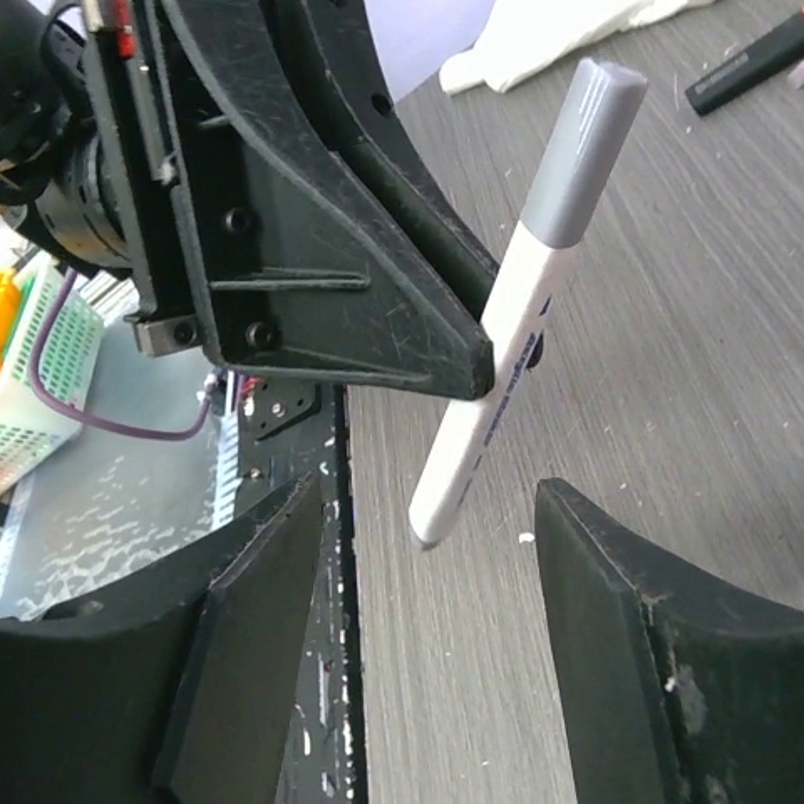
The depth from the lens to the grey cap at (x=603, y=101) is 11 cm.
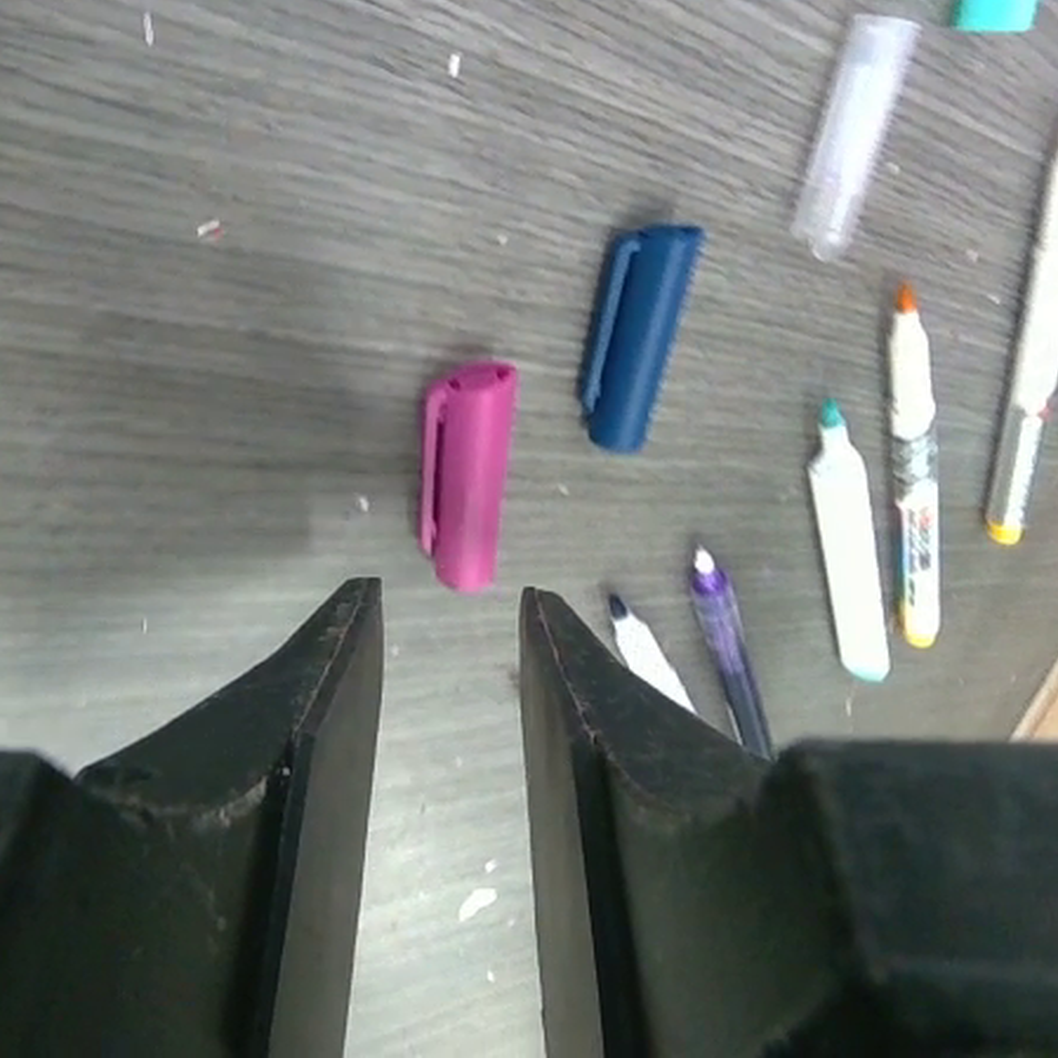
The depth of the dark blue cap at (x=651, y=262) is 16 cm.
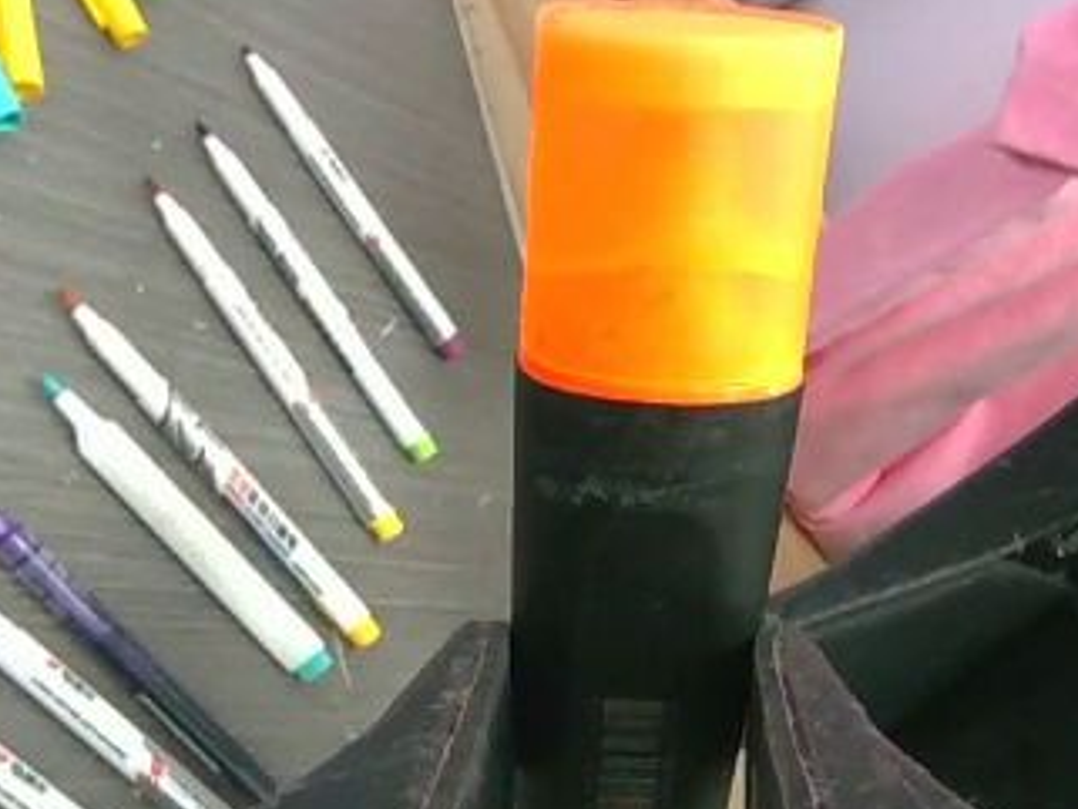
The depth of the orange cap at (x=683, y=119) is 11 cm.
